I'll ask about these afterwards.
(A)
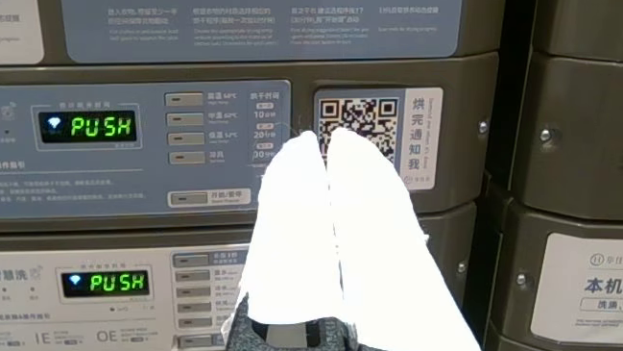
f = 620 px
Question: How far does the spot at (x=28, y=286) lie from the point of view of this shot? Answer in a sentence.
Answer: The distance between the lens and the spot at (x=28, y=286) is 494 millimetres.

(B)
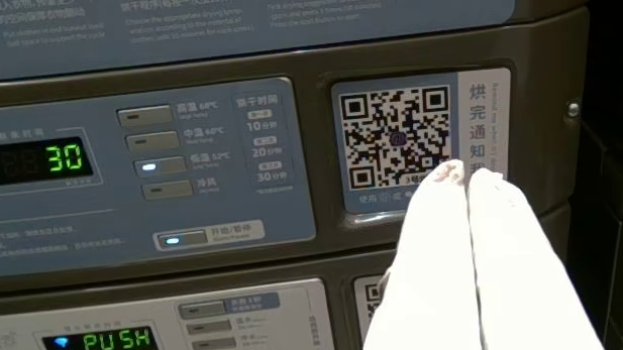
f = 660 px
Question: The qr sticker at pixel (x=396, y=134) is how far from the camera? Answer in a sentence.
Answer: The camera sees the qr sticker at pixel (x=396, y=134) at a depth of 383 millimetres.

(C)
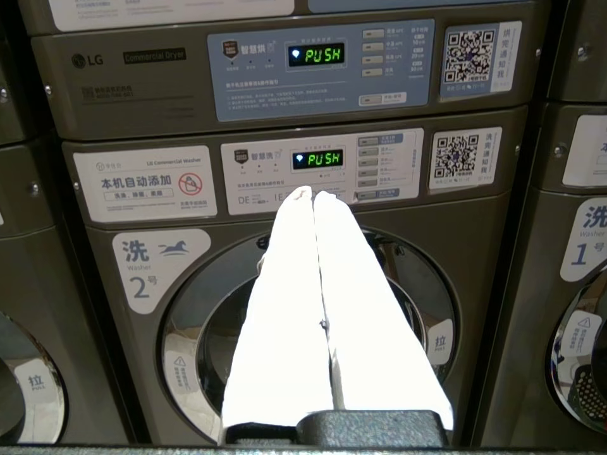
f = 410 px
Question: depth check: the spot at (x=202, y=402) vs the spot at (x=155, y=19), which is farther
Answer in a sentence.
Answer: Of the spot at (x=202, y=402) and the spot at (x=155, y=19), the one farther from the camera is the spot at (x=202, y=402).

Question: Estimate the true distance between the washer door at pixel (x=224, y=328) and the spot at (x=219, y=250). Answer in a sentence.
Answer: In the real scene, the washer door at pixel (x=224, y=328) and the spot at (x=219, y=250) are separated by 160 millimetres, point to point.

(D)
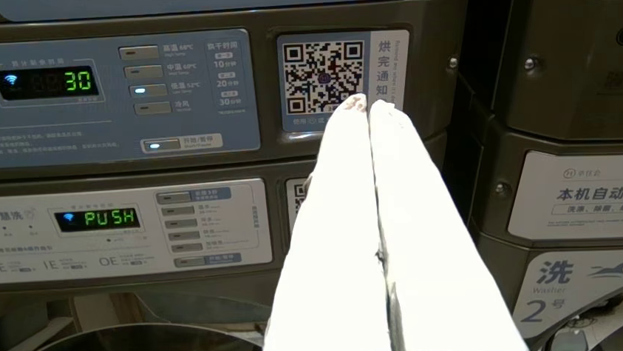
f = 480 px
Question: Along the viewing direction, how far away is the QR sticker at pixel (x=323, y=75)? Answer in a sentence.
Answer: In this image, the depth of the QR sticker at pixel (x=323, y=75) is roughly 377 millimetres.

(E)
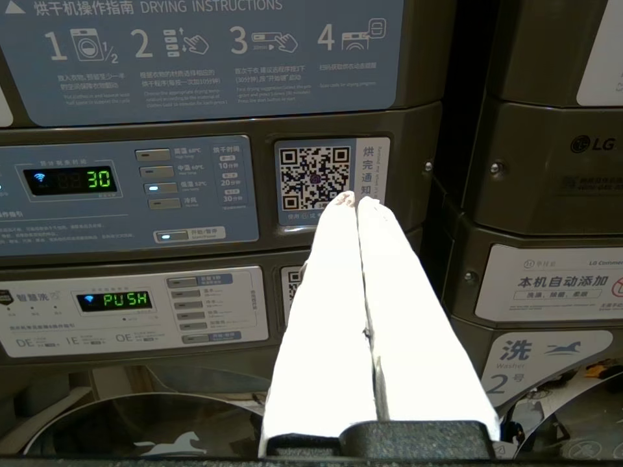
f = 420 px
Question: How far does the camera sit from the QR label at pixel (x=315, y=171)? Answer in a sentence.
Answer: The image puts the QR label at pixel (x=315, y=171) at a depth of 380 millimetres.

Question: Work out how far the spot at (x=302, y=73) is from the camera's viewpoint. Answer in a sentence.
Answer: Along the camera's viewing axis, the spot at (x=302, y=73) is 330 millimetres out.

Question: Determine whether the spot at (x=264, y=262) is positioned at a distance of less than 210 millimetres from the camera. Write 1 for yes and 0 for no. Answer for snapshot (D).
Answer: 0

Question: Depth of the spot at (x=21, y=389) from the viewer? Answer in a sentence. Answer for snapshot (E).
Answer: From where the picture was taken, the spot at (x=21, y=389) is about 509 millimetres away.

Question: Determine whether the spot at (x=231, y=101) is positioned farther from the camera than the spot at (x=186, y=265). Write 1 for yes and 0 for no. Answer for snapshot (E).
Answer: 0

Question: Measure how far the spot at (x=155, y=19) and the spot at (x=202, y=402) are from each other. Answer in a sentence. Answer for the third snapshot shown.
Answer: Between the spot at (x=155, y=19) and the spot at (x=202, y=402), the distance is 636 millimetres.

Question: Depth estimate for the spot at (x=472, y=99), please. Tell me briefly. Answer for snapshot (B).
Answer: The depth of the spot at (x=472, y=99) is 373 millimetres.

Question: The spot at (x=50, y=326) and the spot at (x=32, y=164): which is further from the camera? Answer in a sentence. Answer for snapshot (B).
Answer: Between the spot at (x=32, y=164) and the spot at (x=50, y=326), the one that lies farther from the camera is the spot at (x=50, y=326).

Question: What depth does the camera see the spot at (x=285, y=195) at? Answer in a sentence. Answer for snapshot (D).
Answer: From the lens, the spot at (x=285, y=195) is about 444 millimetres away.

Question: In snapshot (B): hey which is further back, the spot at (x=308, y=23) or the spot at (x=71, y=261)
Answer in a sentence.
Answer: Ranking the spot at (x=308, y=23) and the spot at (x=71, y=261) by depth, the farther comes out as the spot at (x=71, y=261).

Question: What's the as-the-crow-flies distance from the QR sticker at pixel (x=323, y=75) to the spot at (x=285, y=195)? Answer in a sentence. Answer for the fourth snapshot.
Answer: The distance separating the QR sticker at pixel (x=323, y=75) and the spot at (x=285, y=195) is roughly 121 millimetres.

